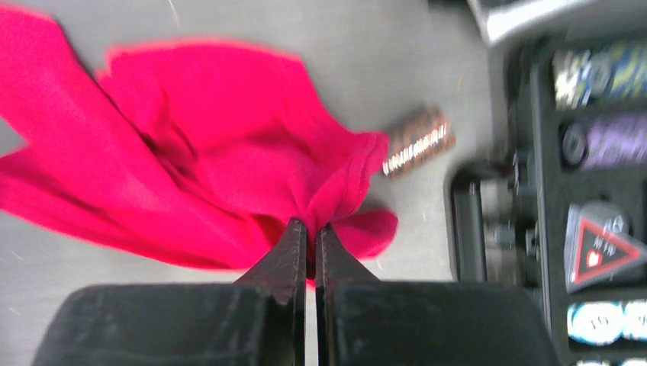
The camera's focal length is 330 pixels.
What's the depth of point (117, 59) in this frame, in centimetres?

The camera is 34.0 centimetres from point (117, 59).

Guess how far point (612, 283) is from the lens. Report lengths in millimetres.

Around 276 millimetres.

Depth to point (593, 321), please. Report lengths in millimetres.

Around 285 millimetres.

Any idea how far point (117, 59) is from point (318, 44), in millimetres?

Just about 210 millimetres.

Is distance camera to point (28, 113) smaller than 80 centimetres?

yes

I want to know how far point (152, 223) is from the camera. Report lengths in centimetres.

It's 34.8 centimetres away.

